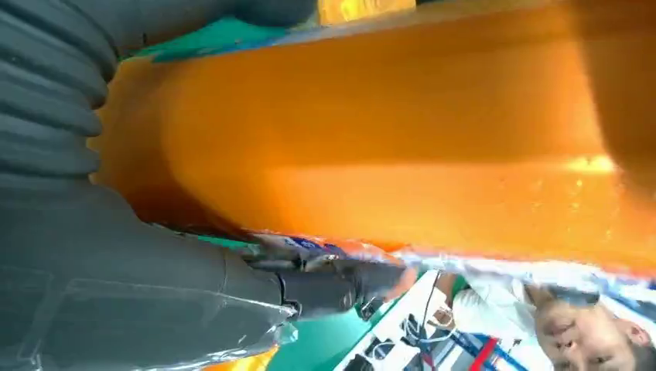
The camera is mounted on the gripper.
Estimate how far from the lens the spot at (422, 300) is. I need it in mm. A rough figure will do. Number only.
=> 833
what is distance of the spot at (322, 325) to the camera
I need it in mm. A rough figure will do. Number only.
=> 611
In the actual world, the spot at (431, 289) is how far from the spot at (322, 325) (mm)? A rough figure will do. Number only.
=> 333
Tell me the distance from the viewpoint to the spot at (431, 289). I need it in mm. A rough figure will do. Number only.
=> 817
